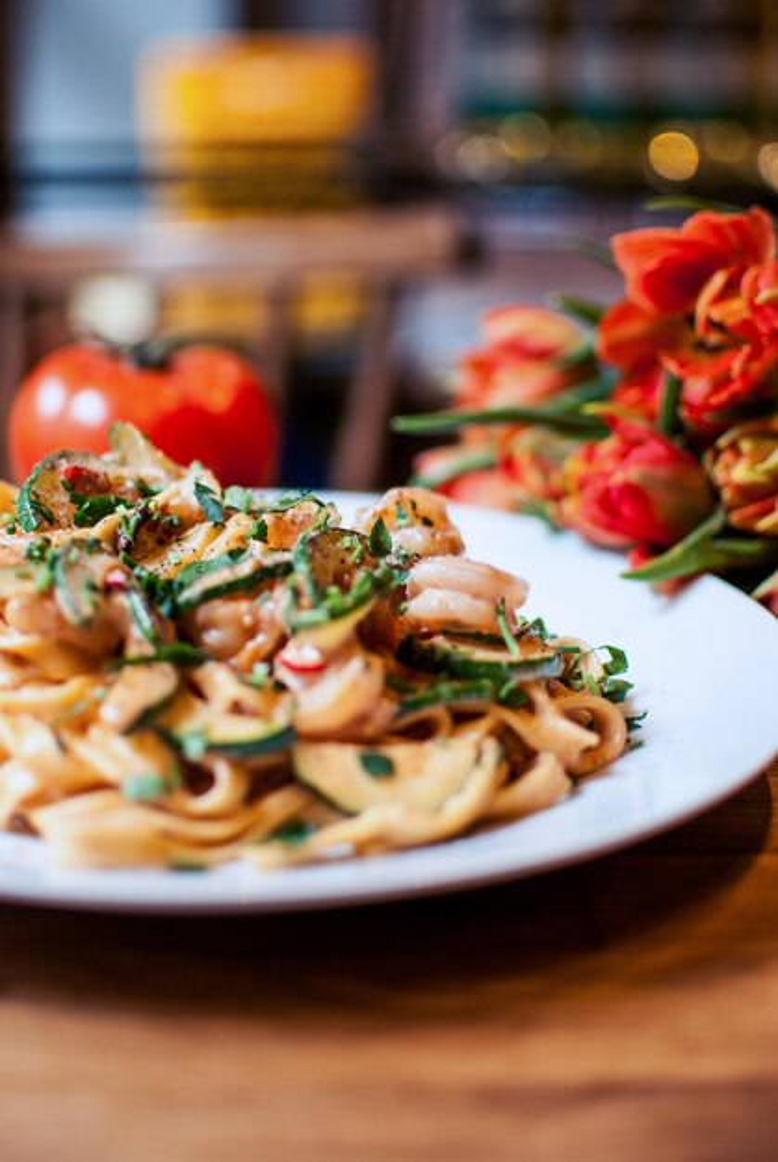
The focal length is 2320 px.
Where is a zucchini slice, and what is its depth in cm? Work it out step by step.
Location: (478, 659)
Edges: (398, 652), (561, 667)
Span in pixels = sqrt((561 - 398)^2 + (667 - 652)^2) = 164 px
True span: about 4.6 cm
Distance = focal length * true span / span in pixels = 2320 * 4.6 / 164 = 65.1 cm
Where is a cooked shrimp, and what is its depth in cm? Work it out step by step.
Location: (461, 594)
Edges: (407, 591), (524, 598)
Span in pixels = sqrt((524 - 407)^2 + (598 - 591)^2) = 117 px
True span: about 3.4 cm
Distance = focal length * true span / span in pixels = 2320 * 3.4 / 117 = 67.4 cm
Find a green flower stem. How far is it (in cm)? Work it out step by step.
Location: (500, 416)
Edges: (392, 422), (602, 422)
Span in pixels = 602 - 392 = 210 px
True span: about 7.9 cm
Distance = focal length * true span / span in pixels = 2320 * 7.9 / 210 = 87.3 cm
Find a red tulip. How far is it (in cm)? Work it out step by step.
Location: (634, 490)
Edges: (565, 483), (712, 494)
Span in pixels = sqrt((712 - 565)^2 + (494 - 483)^2) = 147 px
True span: about 5.1 cm
Distance = focal length * true span / span in pixels = 2320 * 5.1 / 147 = 80.5 cm
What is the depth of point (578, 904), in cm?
60.5
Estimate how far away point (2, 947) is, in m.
0.59
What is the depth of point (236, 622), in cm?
64.7
